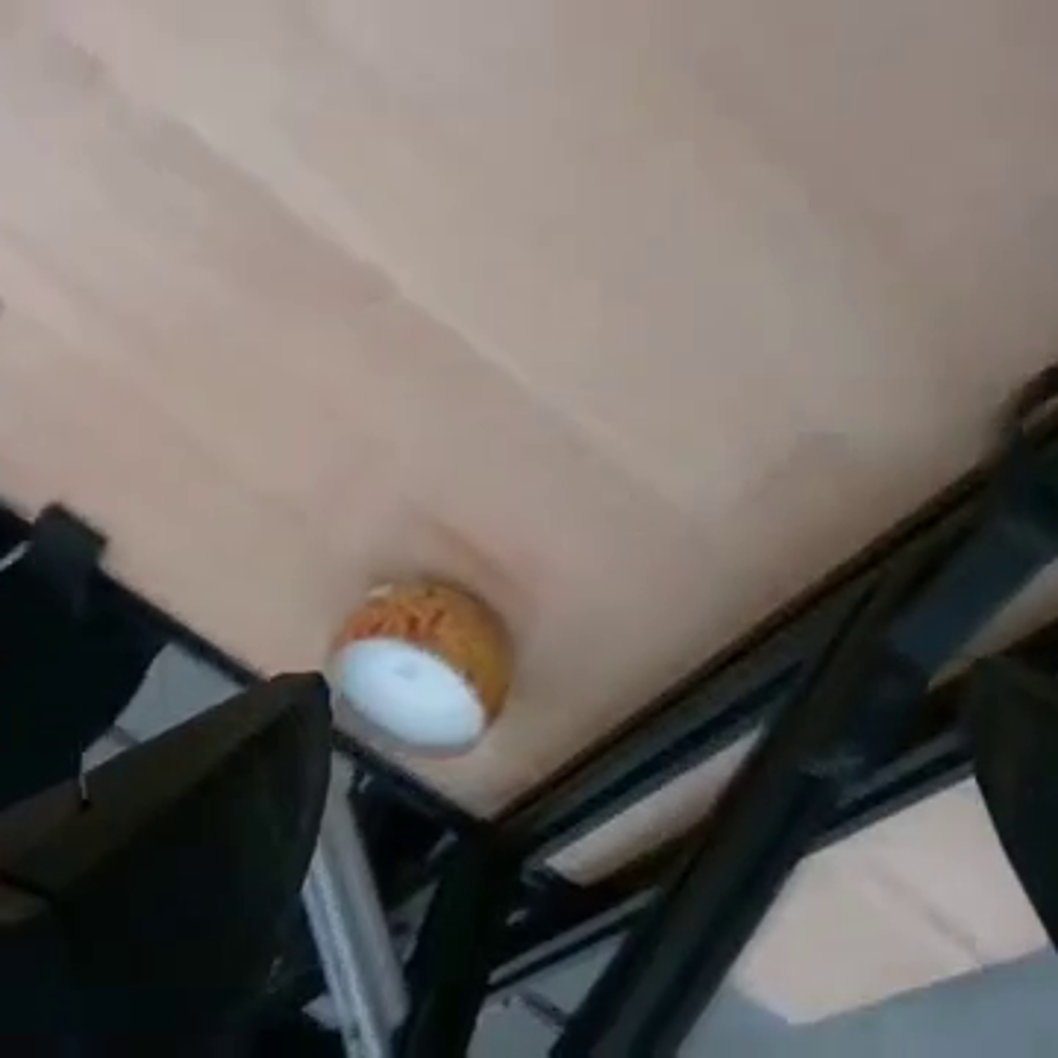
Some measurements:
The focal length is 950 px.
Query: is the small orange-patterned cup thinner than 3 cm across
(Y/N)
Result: N
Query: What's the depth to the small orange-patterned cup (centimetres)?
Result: 30.3 cm
